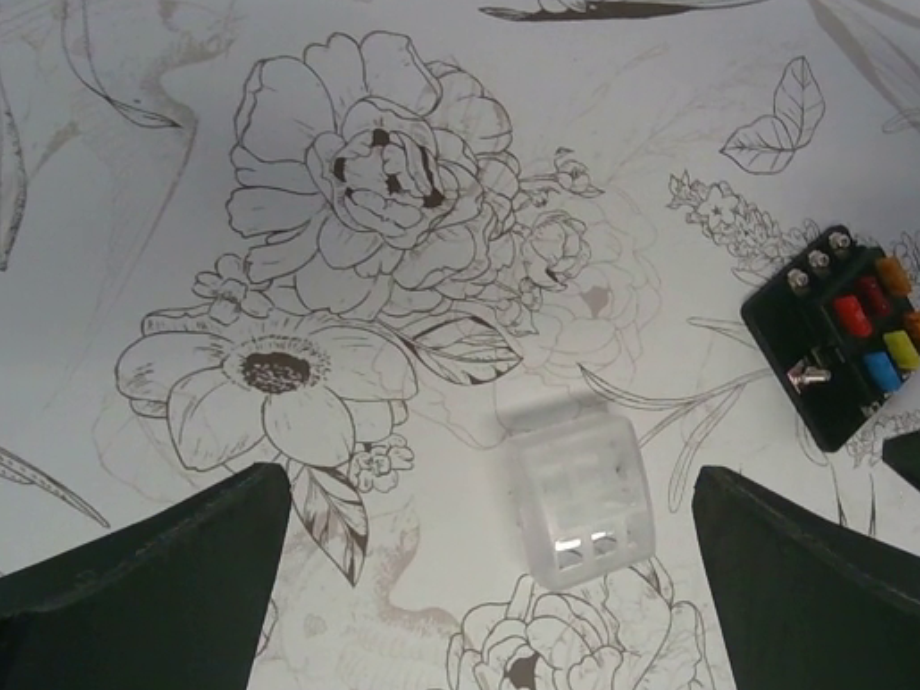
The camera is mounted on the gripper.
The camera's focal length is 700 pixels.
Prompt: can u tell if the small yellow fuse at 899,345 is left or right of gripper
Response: right

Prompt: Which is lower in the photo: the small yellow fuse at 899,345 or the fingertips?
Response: the fingertips

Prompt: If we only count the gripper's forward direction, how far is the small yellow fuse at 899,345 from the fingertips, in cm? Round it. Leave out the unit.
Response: 13

